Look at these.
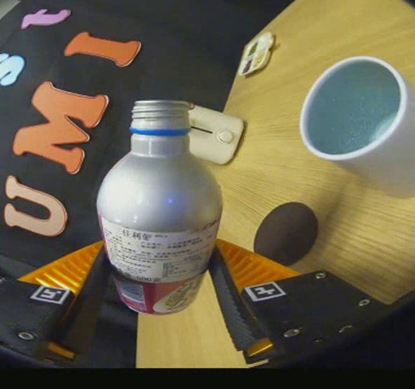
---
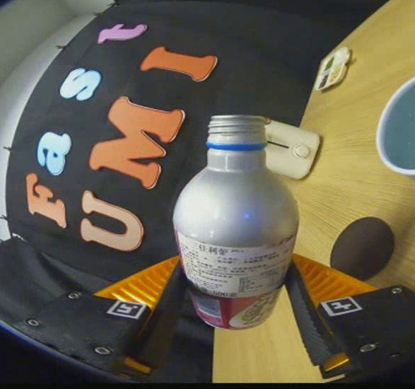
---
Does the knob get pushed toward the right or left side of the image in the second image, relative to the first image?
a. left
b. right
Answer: b
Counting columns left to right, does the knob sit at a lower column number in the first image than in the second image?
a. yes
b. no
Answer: a
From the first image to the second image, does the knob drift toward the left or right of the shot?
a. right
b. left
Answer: a
